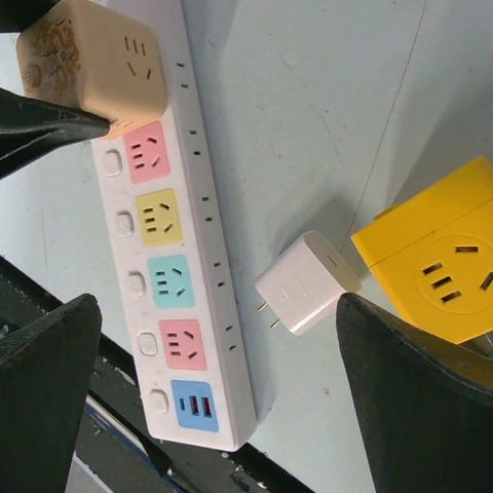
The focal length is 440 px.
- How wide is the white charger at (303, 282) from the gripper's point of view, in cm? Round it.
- 5 centimeters
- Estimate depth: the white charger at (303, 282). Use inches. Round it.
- 9 inches
